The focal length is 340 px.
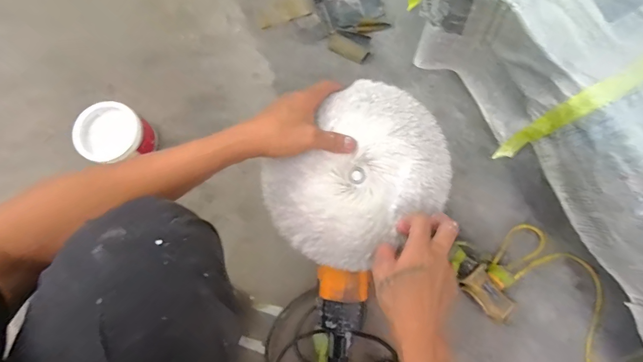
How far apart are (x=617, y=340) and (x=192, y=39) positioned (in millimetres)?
910

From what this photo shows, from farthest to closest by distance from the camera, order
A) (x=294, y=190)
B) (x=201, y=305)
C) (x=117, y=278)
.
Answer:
1. (x=294, y=190)
2. (x=201, y=305)
3. (x=117, y=278)

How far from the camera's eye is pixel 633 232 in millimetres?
296

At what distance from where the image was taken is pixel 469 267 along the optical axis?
0.56 m

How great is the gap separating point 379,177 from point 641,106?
24.5 centimetres

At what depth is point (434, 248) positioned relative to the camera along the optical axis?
0.38m

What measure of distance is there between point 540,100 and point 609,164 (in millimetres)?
82

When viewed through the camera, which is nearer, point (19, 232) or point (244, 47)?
point (19, 232)

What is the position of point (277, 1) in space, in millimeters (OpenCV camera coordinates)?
(-89, -363, 693)

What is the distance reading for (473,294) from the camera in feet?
1.80

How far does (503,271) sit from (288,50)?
559 millimetres

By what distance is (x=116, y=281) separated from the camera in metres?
0.23

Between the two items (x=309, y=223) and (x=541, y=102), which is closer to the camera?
(x=541, y=102)

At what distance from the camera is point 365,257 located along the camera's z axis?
433mm

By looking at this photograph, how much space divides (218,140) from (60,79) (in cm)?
52.9

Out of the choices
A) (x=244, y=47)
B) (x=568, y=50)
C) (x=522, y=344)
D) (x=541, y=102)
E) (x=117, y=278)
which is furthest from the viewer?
(x=244, y=47)

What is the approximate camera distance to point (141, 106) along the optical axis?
65.8cm

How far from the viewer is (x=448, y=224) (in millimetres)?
398

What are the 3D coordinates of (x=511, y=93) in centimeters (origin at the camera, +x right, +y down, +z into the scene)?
(21.2, -9.8, 38.3)

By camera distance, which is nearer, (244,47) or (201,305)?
(201,305)

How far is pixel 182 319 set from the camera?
0.818 feet

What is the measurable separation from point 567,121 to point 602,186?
0.07 m

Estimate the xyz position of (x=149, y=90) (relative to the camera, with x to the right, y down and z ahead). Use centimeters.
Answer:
(-33.3, -17.5, 66.4)
